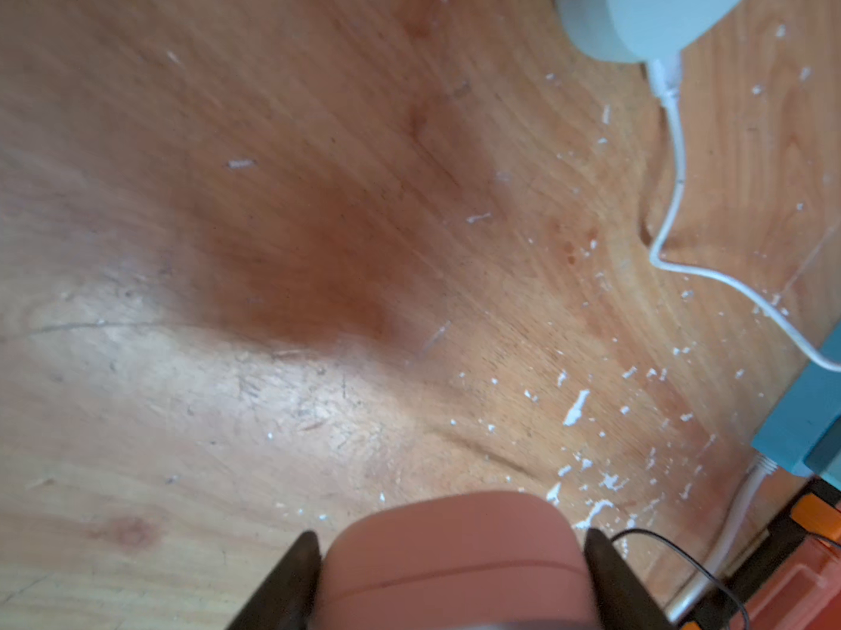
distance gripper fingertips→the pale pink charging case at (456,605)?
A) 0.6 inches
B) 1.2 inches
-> B
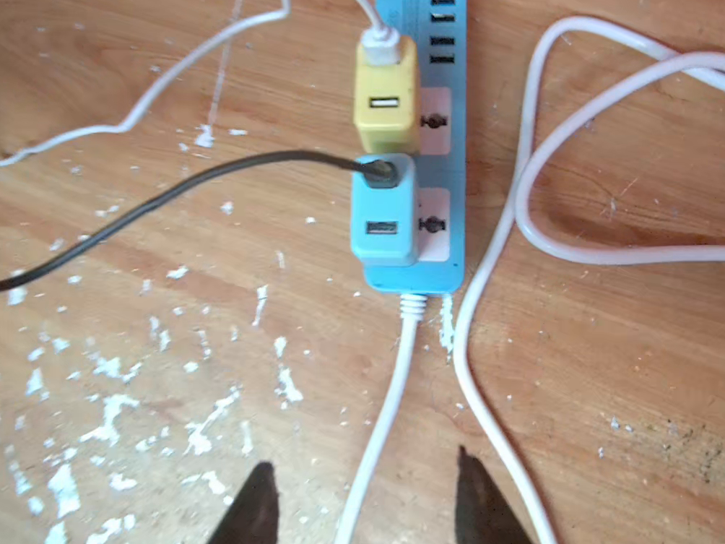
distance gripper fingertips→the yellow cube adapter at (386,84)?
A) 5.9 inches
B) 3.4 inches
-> A
